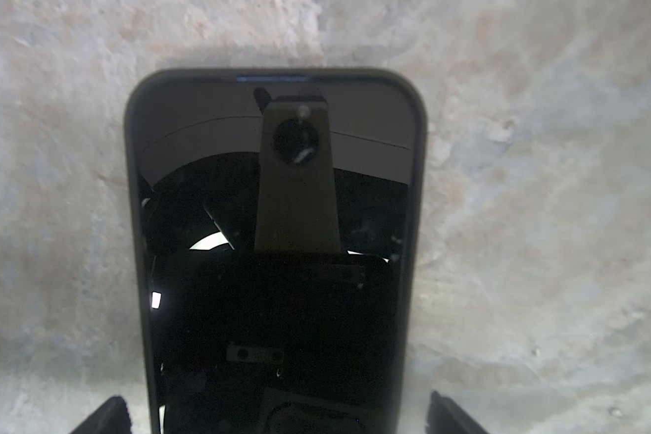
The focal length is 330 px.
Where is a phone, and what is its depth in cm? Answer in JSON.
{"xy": [275, 162], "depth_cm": 9.1}
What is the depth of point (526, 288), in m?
0.098
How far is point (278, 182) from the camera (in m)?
0.092
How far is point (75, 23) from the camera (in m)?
0.089
